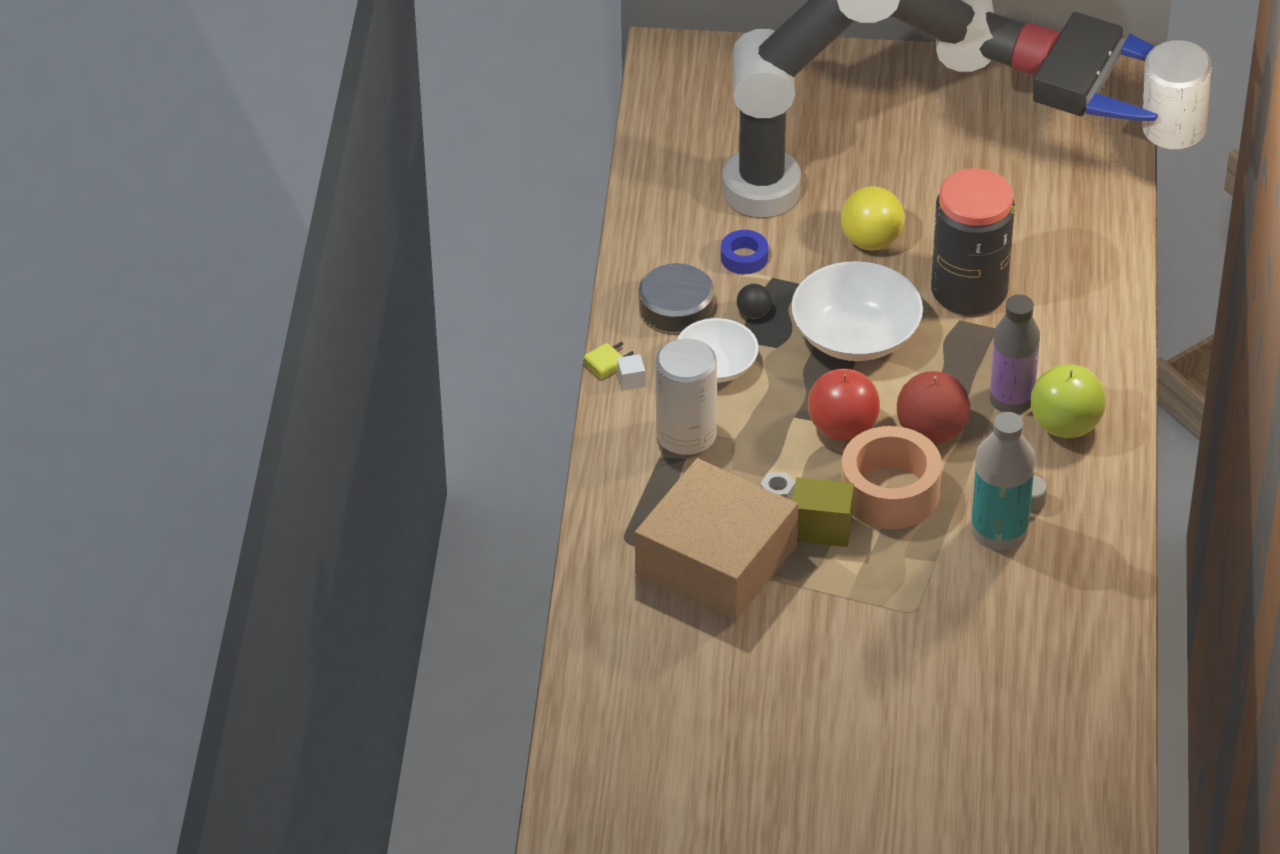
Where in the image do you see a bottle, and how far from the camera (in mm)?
(1003, 485), 4115 mm

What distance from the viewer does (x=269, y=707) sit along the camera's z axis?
13.152ft

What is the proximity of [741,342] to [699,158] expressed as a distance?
0.322 meters

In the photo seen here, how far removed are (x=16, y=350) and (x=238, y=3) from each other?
2.652 feet

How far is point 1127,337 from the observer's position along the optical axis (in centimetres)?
440.7

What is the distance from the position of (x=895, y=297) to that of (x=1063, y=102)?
0.300m

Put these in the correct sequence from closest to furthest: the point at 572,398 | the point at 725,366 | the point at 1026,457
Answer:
the point at 1026,457 < the point at 725,366 < the point at 572,398

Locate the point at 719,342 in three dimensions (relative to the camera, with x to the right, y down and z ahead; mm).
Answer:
(89, -95, 4397)

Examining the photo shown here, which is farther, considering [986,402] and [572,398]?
[572,398]

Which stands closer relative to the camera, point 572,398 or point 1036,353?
point 1036,353

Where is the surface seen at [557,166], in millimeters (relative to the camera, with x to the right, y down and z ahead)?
(-124, -392, 5912)

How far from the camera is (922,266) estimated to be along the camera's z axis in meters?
4.489

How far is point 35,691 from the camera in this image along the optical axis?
17.114 ft

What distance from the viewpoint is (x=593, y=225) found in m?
5.822

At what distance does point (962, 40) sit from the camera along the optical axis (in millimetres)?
4510

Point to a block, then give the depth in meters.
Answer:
[824, 511], 4.158 meters

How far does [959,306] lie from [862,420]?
0.238 metres

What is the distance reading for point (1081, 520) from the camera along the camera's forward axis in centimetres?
421.8

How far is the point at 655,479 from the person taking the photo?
4.264m
